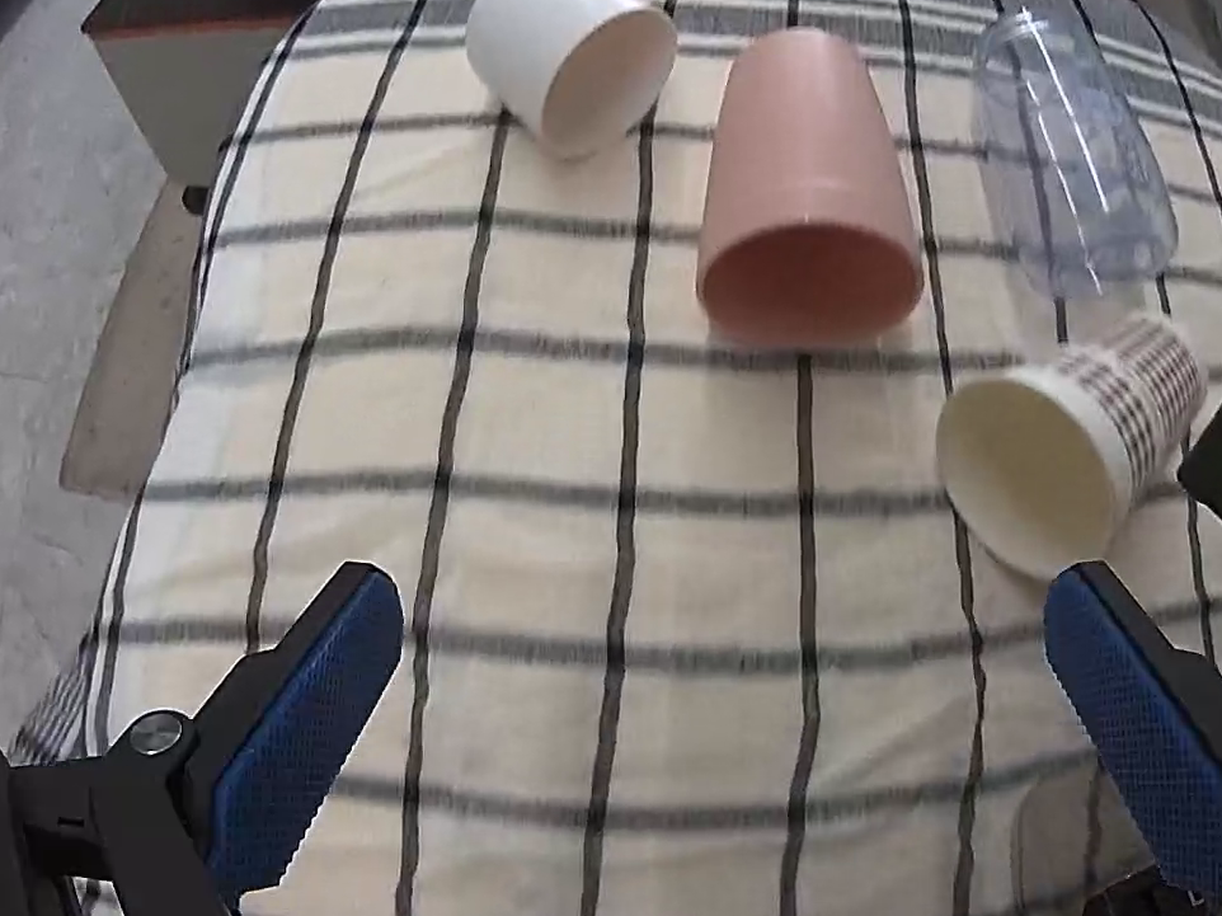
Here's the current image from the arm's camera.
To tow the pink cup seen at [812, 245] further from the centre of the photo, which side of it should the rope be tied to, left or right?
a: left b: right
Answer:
b
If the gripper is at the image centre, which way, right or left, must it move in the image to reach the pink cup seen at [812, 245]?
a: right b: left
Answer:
a
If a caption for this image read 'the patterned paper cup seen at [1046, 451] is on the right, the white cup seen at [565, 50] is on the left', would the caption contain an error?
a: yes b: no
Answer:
b
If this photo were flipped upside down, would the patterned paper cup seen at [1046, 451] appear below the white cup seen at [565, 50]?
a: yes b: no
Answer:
b
